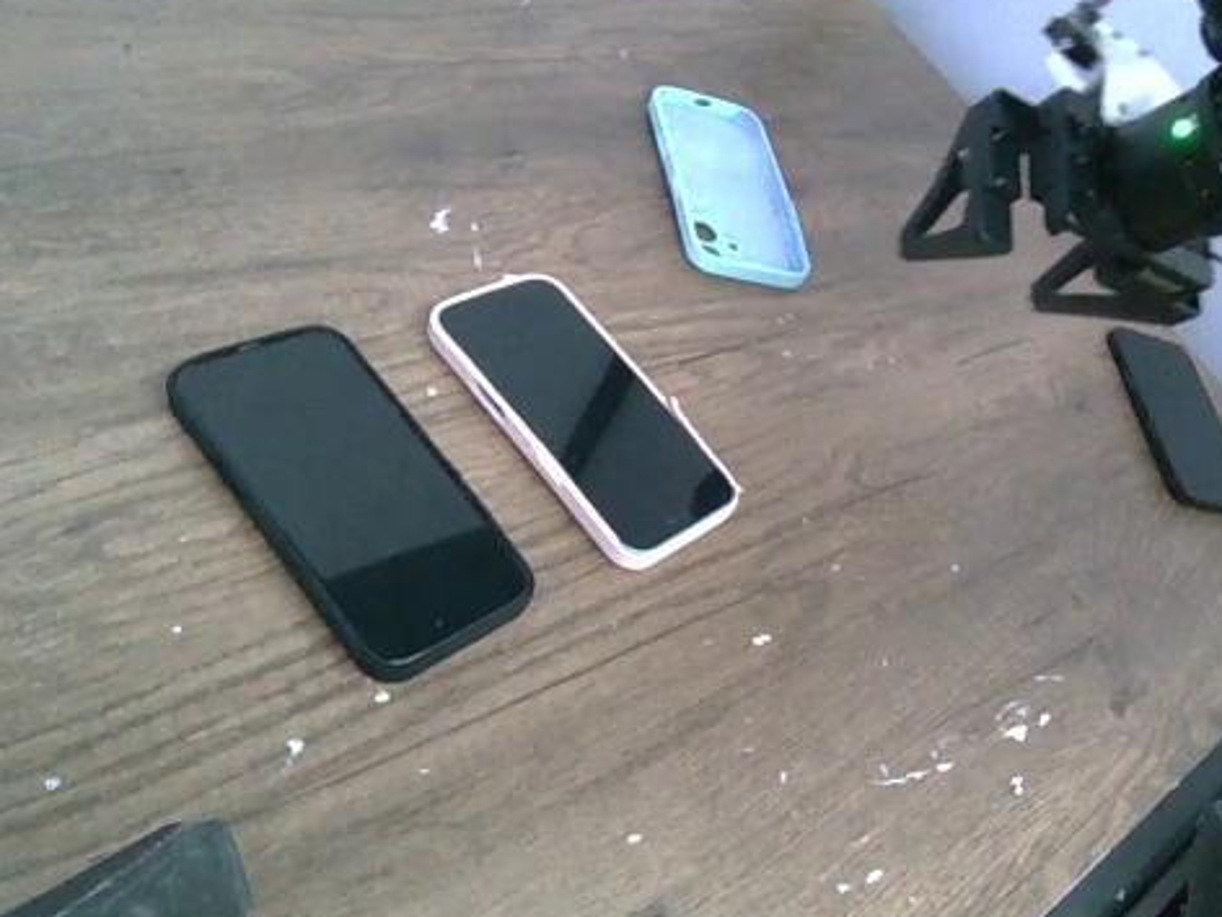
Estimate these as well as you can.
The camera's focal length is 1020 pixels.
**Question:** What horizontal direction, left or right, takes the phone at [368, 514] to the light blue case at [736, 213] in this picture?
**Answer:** right

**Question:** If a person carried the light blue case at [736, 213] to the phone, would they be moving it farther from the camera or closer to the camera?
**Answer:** closer

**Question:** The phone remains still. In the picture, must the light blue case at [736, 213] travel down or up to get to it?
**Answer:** down

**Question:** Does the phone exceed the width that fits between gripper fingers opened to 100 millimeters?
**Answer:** No.

